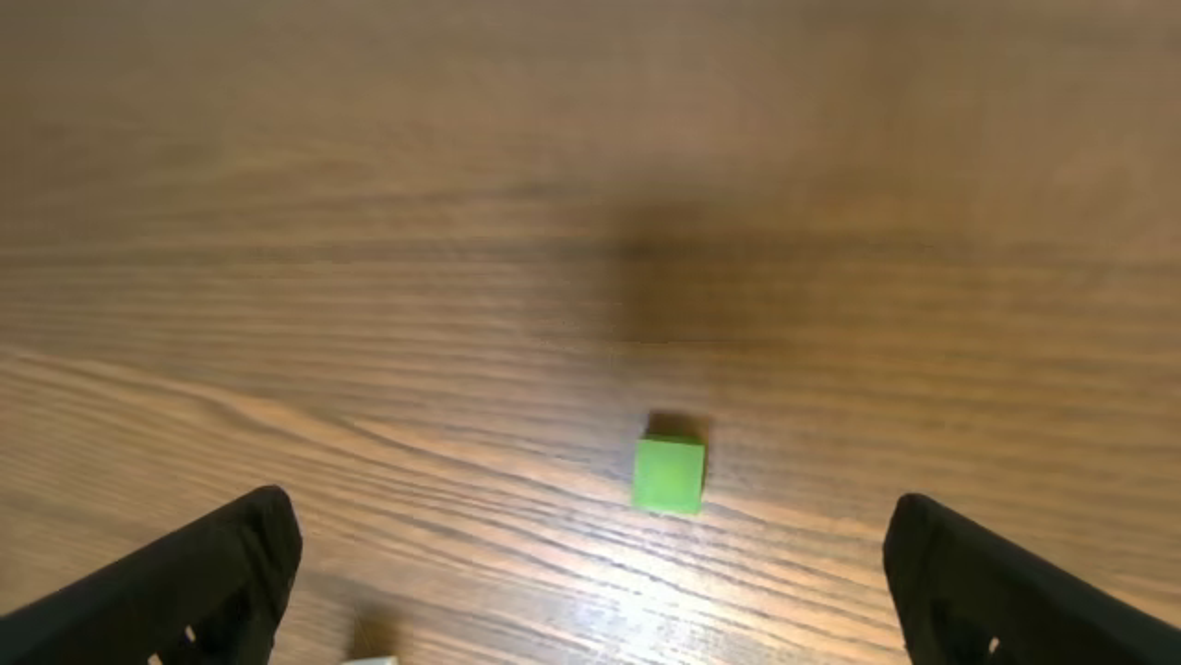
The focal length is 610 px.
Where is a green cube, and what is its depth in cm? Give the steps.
Position in the image: (668, 471)
Edge pixels: (666, 510), (671, 436)
Size in pixels = sqrt((671 - 666)^2 + (510 - 436)^2) = 74 px
Real size ≈ 3.0 cm
Distance from the camera = focal length * real size / size in pixels = 610 * 3.0 / 74 = 24.7 cm
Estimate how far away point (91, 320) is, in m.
0.32
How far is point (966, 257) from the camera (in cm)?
25.1
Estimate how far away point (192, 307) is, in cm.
31.2
